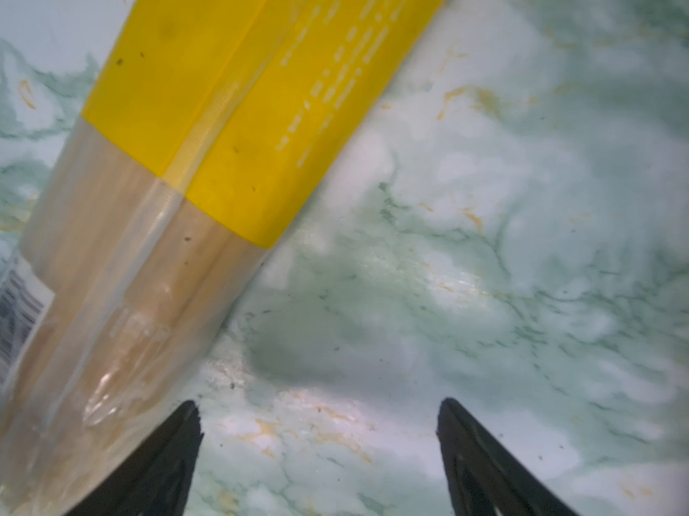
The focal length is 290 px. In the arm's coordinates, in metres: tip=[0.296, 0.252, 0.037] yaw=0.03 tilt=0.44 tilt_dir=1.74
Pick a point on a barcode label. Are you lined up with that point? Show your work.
Barcode label: pixel (23, 296)
Spot straight below the gripper: (316, 376)
Error right in the image ≈ -0.093 m
Error up in the image ≈ 0.037 m
Image right, in the arm's axes = (cos(yaw), sin(yaw)) = (cos(0.03), sin(0.03)) = (1.000, 0.030)
Image up, in the arm's axes = (-sin(yaw), cos(yaw)) = (-0.030, 1.000)
Move = error right * image right + error up * image up = -0.093 * (1.000, 0.030) + 0.037 * (-0.030, 1.000) = (-0.094, 0.034) m
Target = tip + move = (0.296, 0.252) + (-0.094, 0.034) = (0.202, 0.286) m
Length of the move = sqrt((-0.094)^2 + 0.034^2) = 0.100 m
Lined up (within 0.02 m)? 0.100 >= 0.02, so no
